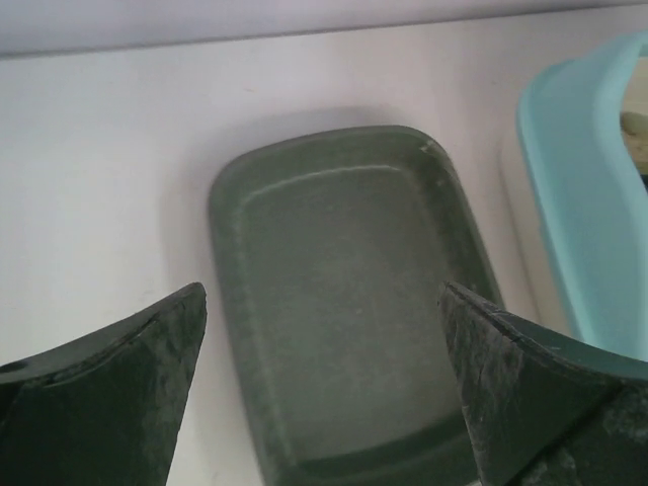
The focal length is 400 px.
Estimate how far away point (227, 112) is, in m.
0.463
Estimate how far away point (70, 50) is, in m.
0.464
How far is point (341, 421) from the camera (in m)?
0.394
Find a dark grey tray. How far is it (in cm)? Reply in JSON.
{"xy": [342, 228], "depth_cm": 44.2}
